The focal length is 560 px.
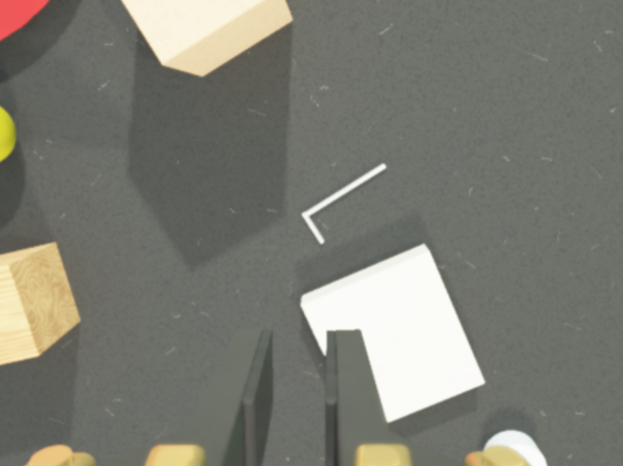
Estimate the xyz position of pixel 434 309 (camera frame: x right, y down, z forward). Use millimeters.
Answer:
(83, 52, 379)

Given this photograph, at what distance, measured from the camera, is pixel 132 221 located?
394mm

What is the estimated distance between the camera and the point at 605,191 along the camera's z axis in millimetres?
379

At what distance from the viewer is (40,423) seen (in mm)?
429

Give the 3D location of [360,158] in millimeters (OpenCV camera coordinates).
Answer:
(34, -51, 380)

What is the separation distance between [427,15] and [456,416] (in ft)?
0.939

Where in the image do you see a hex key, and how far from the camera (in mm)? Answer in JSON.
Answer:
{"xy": [334, 196], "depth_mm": 382}

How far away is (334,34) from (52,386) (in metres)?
0.323

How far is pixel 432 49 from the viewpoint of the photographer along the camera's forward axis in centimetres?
36.2

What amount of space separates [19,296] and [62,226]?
0.065m

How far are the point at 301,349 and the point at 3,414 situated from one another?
22.6 centimetres

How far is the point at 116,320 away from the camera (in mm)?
410

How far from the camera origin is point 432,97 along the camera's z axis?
0.369m

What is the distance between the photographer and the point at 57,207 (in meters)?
0.394

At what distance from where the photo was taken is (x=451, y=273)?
1.295 feet
